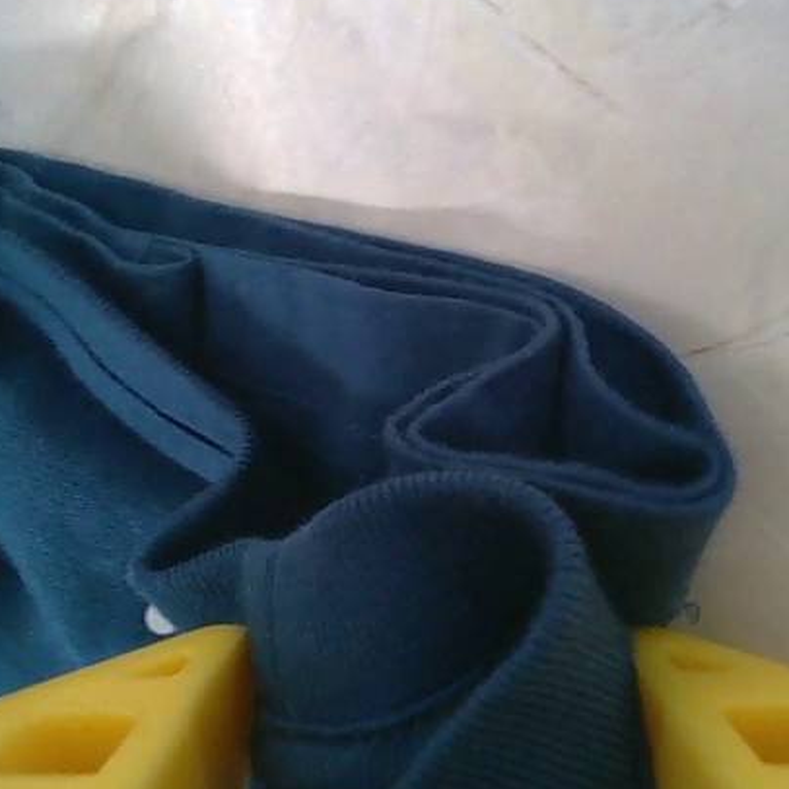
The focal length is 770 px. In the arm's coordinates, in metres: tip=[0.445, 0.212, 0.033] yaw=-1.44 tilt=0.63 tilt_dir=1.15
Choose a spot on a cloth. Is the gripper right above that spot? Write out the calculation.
Cloth: pixel (414, 461)
Going straight down, the gripper lands at: (424, 663)
Gap right in the picture ≈ 0.003 m
Gap up in the picture ≈ 0.027 m
Picture right, in the arm's axes = (cos(yaw), sin(yaw)) = (cos(-1.44), sin(-1.44)) = (0.130, -0.991)
Picture up, in the arm's axes = (-sin(yaw), cos(yaw)) = (0.991, 0.130)
Move = gap right × picture right + gap up × picture up = 0.003 × (0.130, -0.991) + 0.027 × (0.991, 0.130) = (0.027, 0.001) m
Target = tip + move = (0.445, 0.212) + (0.027, 0.001) = (0.472, 0.213) m
Length of the move = √(0.027² + 0.001²) = 0.027 m
Lined up (within 0.02 m)? 0.027 ≥ 0.02, so no
